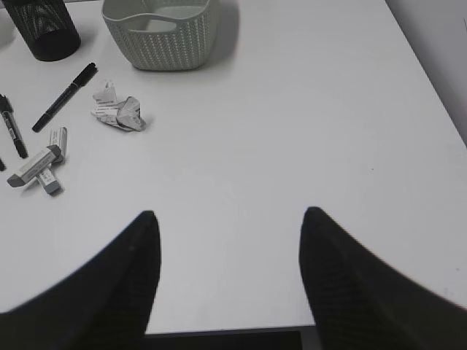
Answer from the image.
(1) In this image, is the eraser at (31, 169) less than 6.2 inches from the tips of the fingers?
Solution: no
(2) How far ahead of the fingertips, in the direction they point, is the basket at (159, 34)? Use a full sentence.
Solution: The forward distance from the fingertips along the approach axis to the basket at (159, 34) is 15.8 inches.
(3) What translation, sideways and vertical only, points the jaws at the basket at (159, 34)? Use a full sentence.
Solution: Before approaching the basket at (159, 34), the arm must first move 3.4 inches to the left and 1.2 inches up.
